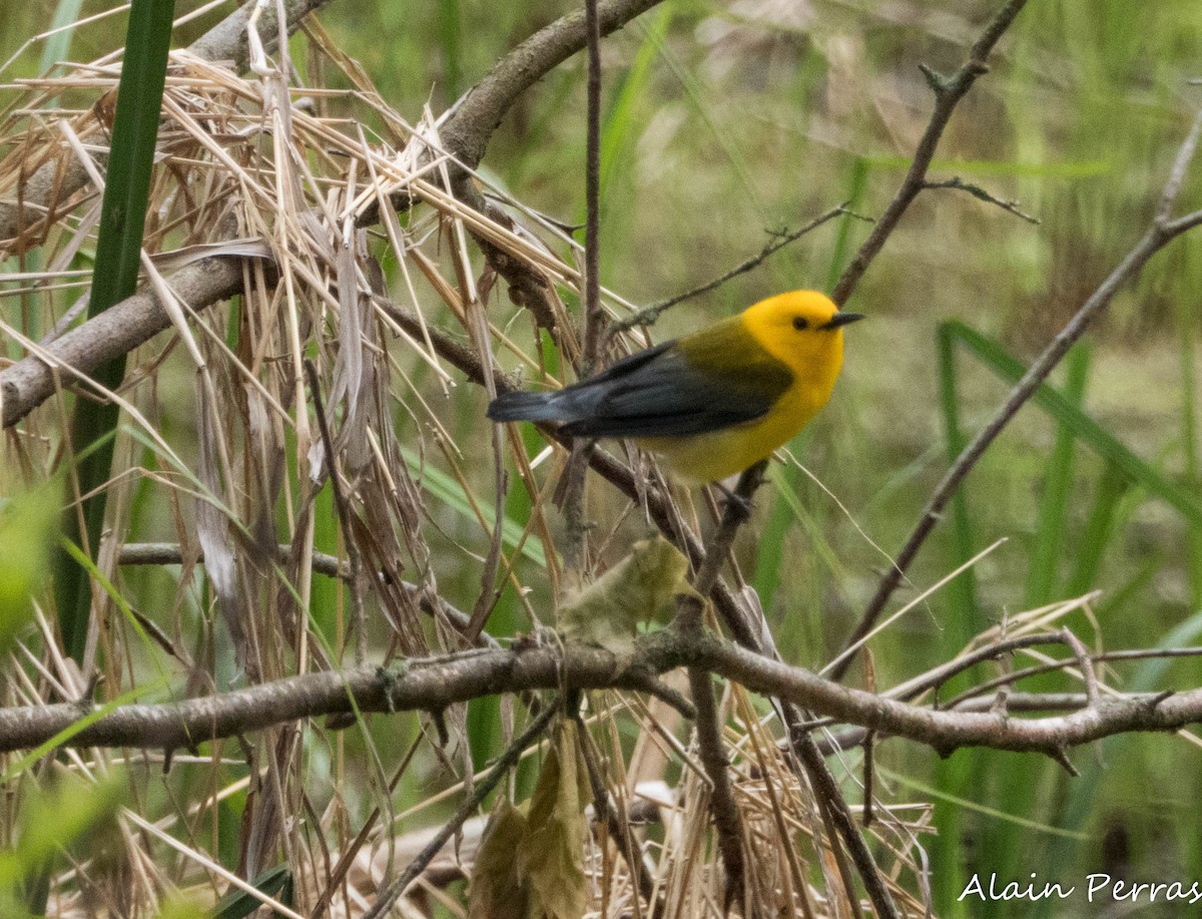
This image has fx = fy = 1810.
the bare branch @ (732, 274) → the prothonotary warbler @ (708, 388) length - 169 millimeters
depth at the bare branch @ (732, 274) - 512 millimeters
the prothonotary warbler z distance from camera - 679 millimeters
more remote of the surface at (659, 476) and the surface at (311, 247) - the surface at (659, 476)
the surface at (439, 674) depth (from camera) - 451 millimeters
camera-to-surface at (103, 416) distance - 484 millimeters
real distance the surface at (103, 416) to the surface at (311, 247) - 86 millimeters
